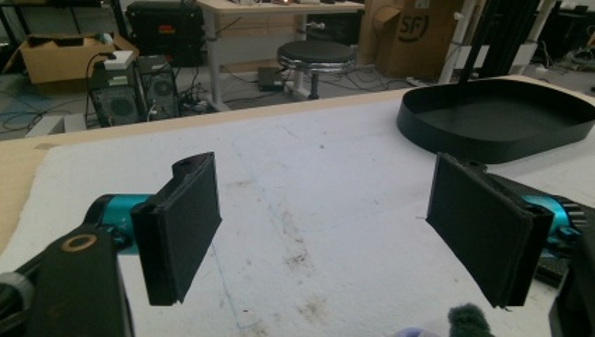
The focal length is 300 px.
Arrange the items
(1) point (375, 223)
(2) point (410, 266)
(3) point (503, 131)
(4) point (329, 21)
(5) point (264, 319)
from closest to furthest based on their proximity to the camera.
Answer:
1. (5) point (264, 319)
2. (2) point (410, 266)
3. (1) point (375, 223)
4. (3) point (503, 131)
5. (4) point (329, 21)

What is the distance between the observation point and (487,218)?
0.253 feet

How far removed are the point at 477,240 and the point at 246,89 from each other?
2.153 metres

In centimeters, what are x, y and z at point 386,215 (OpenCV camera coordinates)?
(7.6, 4.0, 25.5)

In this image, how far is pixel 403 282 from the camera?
0.657 feet

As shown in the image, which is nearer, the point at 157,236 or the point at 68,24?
the point at 157,236

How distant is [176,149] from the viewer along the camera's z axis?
0.321 m

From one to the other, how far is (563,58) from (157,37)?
13.822 feet

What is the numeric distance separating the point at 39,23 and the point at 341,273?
9.321ft

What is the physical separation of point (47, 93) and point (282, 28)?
146.1 cm

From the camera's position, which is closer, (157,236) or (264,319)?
(157,236)

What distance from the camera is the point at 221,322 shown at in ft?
0.563

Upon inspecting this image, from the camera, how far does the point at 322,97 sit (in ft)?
6.689

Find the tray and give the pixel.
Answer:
[493,118]

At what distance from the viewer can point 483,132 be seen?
1.310 feet

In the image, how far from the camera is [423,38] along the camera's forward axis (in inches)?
92.52

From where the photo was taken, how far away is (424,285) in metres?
0.200

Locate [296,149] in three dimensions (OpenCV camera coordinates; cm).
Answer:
(0.1, -2.0, 33.5)
